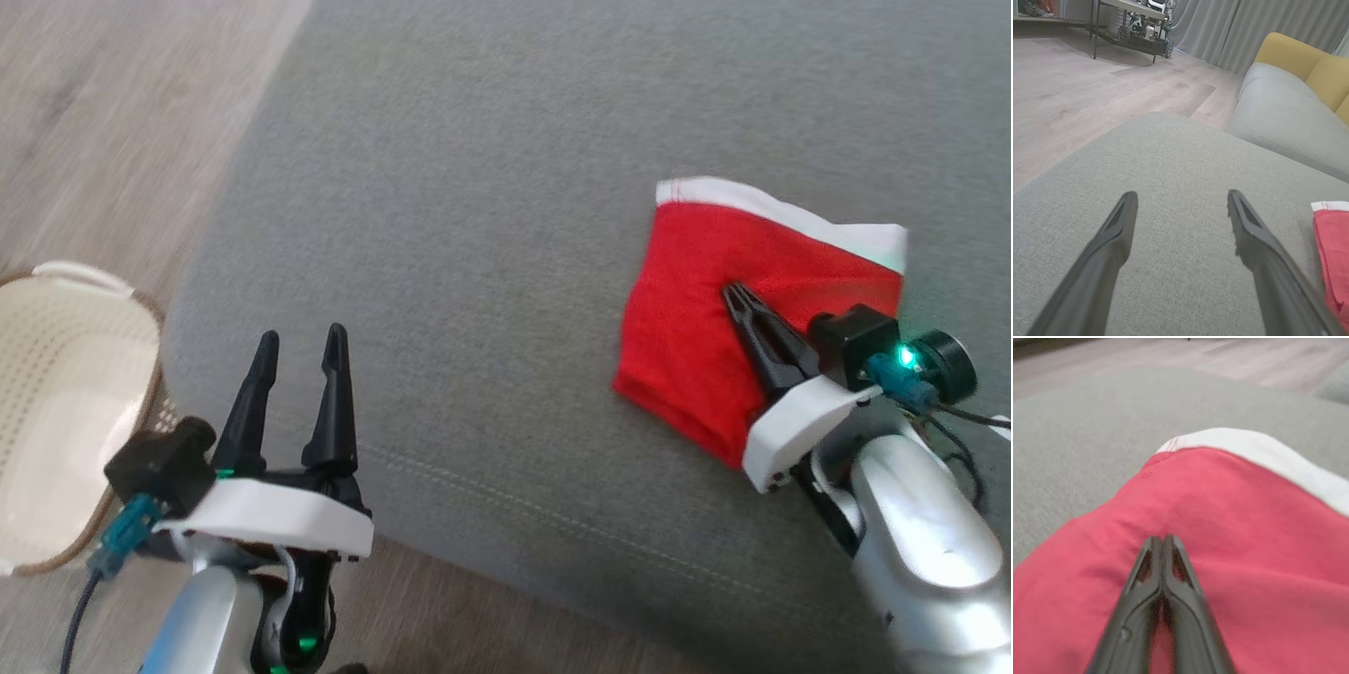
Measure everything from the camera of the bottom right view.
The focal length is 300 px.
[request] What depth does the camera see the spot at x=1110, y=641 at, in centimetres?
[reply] About 6.2 cm.
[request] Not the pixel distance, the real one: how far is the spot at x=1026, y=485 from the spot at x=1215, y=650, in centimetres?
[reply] About 19.3 cm.
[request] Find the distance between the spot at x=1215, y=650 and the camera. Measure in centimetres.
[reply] About 6.1 cm.
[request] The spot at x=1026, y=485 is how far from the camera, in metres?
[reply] About 0.207 m.
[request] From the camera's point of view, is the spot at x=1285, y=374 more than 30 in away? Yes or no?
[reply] Yes.
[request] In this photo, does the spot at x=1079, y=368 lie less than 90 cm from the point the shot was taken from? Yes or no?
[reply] No.
